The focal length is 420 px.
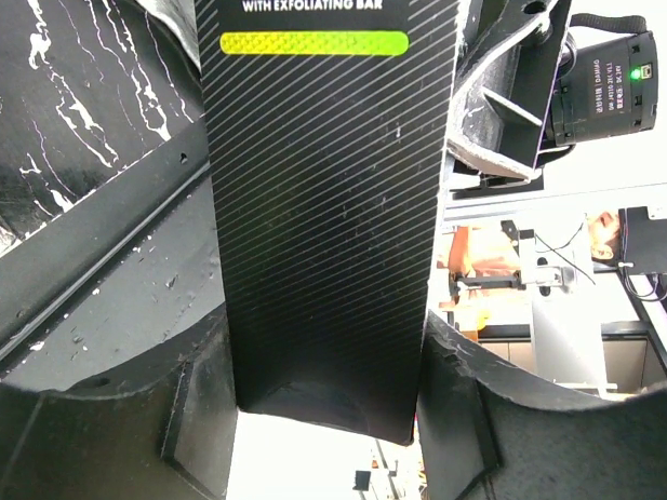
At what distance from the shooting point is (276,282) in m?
0.11

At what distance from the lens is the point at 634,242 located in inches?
31.32

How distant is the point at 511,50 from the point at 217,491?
19.0 centimetres

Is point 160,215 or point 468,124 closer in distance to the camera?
point 468,124

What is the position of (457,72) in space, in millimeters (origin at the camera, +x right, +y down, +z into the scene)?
(42, -60, 142)

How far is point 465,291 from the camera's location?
1413 mm

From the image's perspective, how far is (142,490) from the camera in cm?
6.6

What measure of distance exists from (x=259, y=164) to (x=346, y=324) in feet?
0.15

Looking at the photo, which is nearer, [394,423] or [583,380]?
[394,423]

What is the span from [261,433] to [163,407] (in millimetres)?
358

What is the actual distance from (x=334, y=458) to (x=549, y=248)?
24.38 inches

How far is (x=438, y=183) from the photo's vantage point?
3.74 inches

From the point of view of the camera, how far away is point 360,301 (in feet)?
0.36

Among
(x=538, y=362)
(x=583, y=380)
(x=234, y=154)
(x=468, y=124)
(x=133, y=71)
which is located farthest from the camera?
(x=538, y=362)

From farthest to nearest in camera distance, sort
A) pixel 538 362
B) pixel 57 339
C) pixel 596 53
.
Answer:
pixel 538 362, pixel 596 53, pixel 57 339

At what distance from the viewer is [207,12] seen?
0.289 ft

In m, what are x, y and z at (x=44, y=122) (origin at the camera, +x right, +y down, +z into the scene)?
(-0.155, -0.069, 0.226)

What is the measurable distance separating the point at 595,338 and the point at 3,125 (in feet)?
3.16

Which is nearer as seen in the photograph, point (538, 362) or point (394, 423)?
point (394, 423)

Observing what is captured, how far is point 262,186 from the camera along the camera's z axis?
0.337 feet

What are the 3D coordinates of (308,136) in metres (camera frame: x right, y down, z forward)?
(-0.006, -0.026, 0.096)

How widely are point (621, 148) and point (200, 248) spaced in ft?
2.04

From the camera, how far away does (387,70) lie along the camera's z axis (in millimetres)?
87
